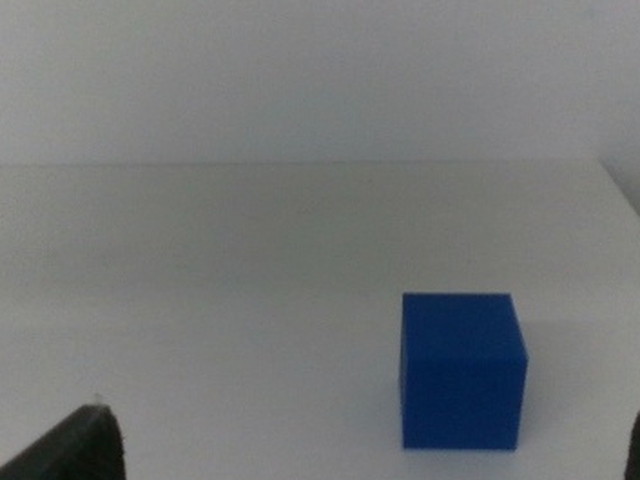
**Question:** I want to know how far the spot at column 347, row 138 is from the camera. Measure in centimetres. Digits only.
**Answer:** 64.2

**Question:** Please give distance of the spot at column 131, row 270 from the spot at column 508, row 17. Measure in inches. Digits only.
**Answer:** 12.7

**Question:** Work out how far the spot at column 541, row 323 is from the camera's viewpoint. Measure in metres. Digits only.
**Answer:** 0.463

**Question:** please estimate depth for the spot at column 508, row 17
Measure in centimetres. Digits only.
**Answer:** 59.6

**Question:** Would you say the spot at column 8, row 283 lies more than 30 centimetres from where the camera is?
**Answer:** Yes

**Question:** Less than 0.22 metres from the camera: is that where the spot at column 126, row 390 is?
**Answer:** No

